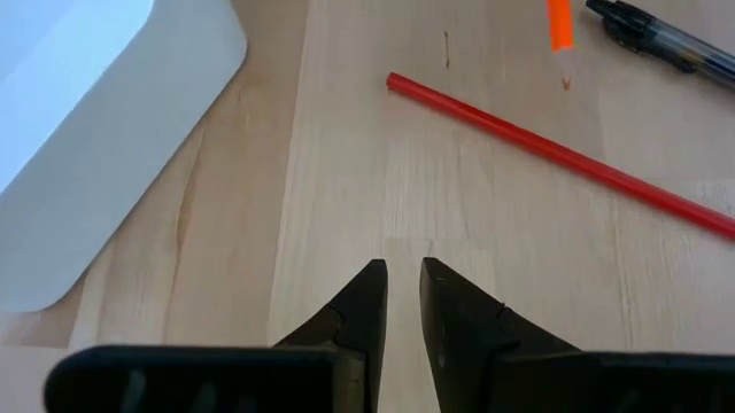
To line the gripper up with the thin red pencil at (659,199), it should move 11 centimetres to the right and 1 centimetre up.
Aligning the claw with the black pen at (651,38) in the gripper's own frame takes 11 centimetres to the right and 7 centimetres up.
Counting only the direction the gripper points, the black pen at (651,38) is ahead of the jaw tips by 8 centimetres.
